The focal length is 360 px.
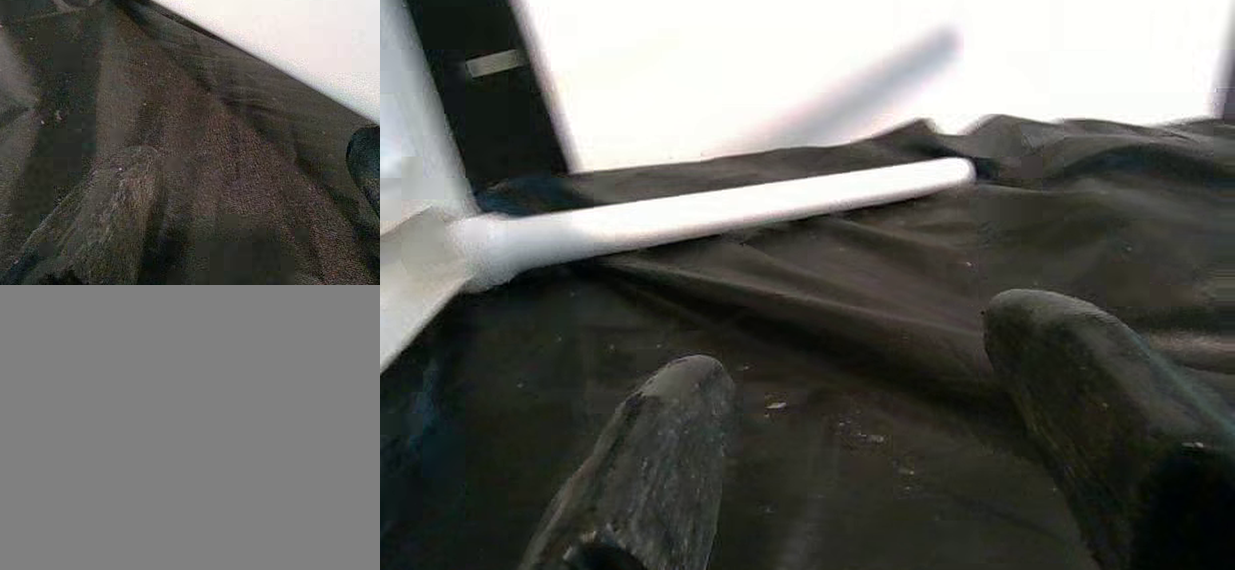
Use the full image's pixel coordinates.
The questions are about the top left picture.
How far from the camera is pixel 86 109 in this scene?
16.2 centimetres

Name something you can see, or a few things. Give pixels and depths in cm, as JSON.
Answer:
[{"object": "white panel", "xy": [295, 17], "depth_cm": 8.1}]

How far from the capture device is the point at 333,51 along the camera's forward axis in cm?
7.6

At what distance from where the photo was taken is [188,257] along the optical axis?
11.2 cm

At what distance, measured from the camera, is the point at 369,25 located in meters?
0.07

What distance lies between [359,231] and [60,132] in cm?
11.7

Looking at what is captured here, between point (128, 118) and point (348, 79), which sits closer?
point (348, 79)

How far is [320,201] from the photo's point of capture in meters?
0.12

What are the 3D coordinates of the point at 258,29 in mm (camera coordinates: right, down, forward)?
(18, -30, 92)

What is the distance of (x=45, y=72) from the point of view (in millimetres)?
183

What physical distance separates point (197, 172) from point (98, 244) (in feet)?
0.24

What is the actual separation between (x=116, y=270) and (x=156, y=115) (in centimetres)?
9.3

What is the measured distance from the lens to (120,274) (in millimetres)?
77

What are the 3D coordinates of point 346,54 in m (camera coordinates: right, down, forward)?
(0.034, -0.019, 0.074)

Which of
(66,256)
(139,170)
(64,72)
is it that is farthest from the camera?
(64,72)

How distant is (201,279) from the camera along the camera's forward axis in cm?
10.7

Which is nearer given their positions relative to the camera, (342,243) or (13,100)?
(342,243)

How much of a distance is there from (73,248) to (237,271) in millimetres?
58
